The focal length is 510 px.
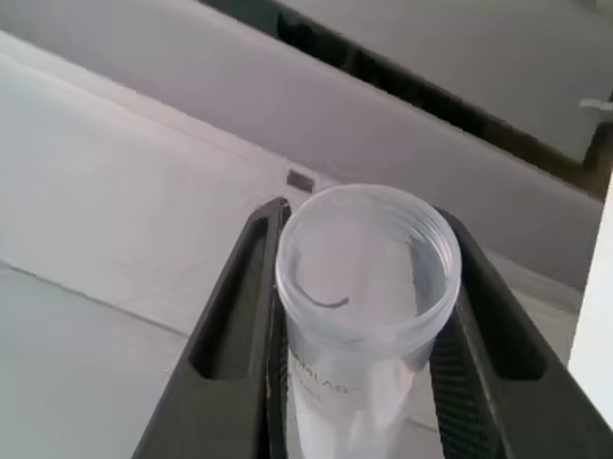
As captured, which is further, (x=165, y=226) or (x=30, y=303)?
(x=30, y=303)

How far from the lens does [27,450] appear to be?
3.029 feet

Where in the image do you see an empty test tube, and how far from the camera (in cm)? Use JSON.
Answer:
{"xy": [362, 298], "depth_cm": 11.0}

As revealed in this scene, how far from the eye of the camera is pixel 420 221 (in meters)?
0.099

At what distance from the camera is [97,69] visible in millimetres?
987

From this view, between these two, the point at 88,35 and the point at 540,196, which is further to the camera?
the point at 540,196

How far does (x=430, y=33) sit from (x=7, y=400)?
1.339 metres

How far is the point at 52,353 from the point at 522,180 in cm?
99.6

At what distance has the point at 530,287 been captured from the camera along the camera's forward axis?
33.68 inches

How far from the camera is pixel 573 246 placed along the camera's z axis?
110.2 cm

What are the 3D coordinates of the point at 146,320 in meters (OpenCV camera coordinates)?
(-0.324, 0.184, 1.021)

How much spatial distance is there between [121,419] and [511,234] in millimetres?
890

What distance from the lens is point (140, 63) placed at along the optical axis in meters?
0.972

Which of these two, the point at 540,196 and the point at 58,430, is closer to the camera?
the point at 58,430

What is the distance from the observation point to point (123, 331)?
1.015 m

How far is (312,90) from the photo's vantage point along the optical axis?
97.3 cm

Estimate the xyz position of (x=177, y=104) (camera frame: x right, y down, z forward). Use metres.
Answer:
(-0.253, -0.246, 0.999)

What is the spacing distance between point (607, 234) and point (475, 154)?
0.687 m
